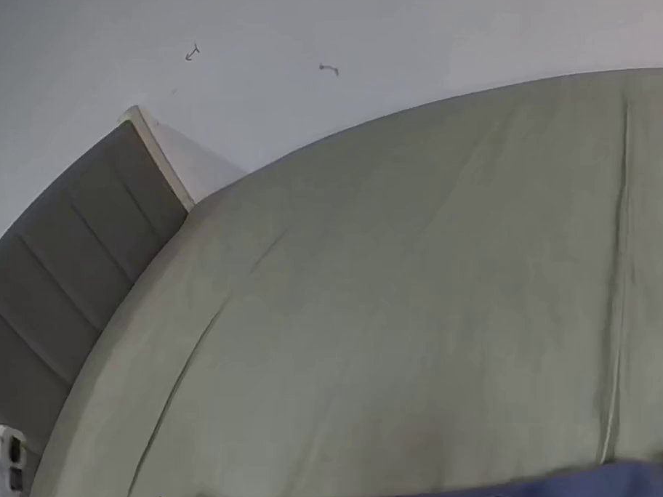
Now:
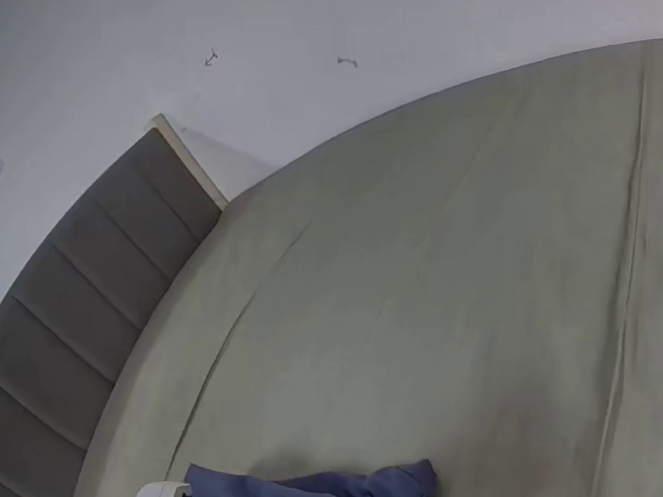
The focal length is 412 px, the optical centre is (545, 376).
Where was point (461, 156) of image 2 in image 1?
[445, 174]
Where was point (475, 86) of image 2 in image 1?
[457, 103]
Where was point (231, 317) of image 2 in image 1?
[200, 323]
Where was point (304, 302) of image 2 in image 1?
[280, 313]
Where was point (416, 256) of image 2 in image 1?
[401, 273]
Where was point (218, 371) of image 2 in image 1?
[186, 380]
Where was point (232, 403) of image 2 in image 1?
[203, 415]
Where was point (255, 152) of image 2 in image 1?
[228, 152]
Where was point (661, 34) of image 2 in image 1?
[642, 64]
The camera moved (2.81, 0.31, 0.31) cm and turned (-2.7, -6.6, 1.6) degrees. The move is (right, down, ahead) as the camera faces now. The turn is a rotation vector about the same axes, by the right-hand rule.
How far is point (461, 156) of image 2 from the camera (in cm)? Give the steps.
In image 1: (445, 174)
Lens distortion: too large to triangulate
Depth: about 50.8 cm
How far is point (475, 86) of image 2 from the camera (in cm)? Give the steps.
In image 1: (457, 103)
Lens distortion: too large to triangulate
Depth: about 73.6 cm
